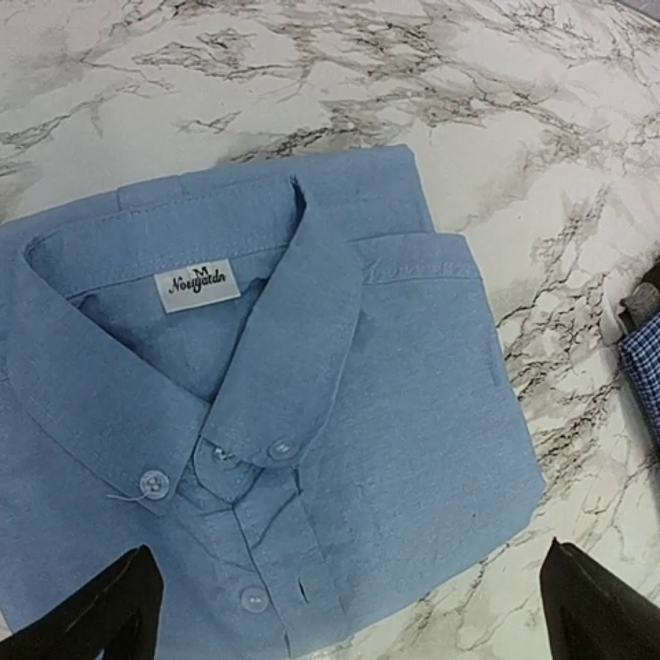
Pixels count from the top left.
**In a selfie-style mirrored version of this photo, is the white label at <198, 285> on the right side?**
yes

**Hand placement for shoving the white label at <198, 285> toward the gripper: left or right side of it, from the camera's view?**
left

